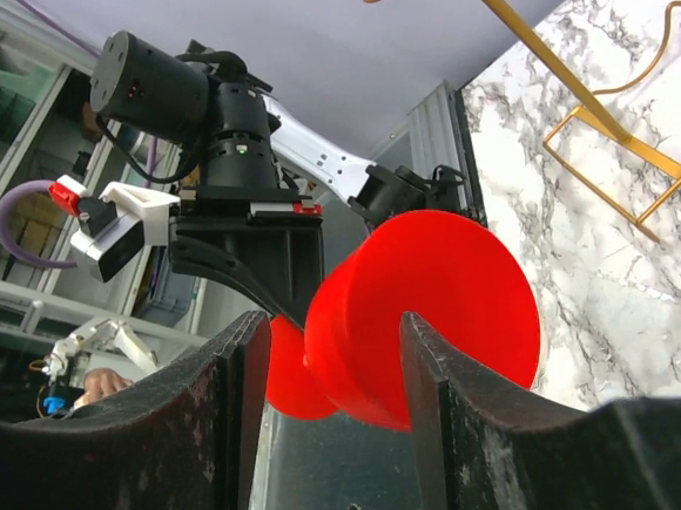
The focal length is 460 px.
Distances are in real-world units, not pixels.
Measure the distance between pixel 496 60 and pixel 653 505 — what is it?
786mm

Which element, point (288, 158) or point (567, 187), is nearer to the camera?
point (567, 187)

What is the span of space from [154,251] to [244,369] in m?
2.288

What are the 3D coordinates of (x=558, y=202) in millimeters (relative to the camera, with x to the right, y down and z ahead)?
(251, -61, 523)

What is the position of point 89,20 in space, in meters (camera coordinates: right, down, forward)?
(-0.388, -0.363, 0.716)

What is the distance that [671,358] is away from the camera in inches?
14.74

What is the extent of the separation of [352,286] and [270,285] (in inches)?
6.05

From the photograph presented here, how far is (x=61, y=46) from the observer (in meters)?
0.750

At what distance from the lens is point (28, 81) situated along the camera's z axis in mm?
2236

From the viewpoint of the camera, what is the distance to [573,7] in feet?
2.004

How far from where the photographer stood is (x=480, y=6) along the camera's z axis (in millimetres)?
688

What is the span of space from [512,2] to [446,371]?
751 mm

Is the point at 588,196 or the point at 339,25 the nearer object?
the point at 588,196

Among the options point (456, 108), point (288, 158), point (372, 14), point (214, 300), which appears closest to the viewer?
point (288, 158)

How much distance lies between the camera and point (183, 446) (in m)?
0.073

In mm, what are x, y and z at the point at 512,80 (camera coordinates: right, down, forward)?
(250, -255, 662)

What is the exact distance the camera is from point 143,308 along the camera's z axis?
2.105 metres

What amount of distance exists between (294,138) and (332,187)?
0.083m

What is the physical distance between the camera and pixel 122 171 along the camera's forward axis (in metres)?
2.326

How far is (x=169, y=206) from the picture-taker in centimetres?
29.8

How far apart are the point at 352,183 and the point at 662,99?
1.139 ft

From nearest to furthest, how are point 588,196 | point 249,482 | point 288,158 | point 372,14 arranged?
point 249,482
point 588,196
point 288,158
point 372,14

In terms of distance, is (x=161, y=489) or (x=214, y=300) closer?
(x=161, y=489)
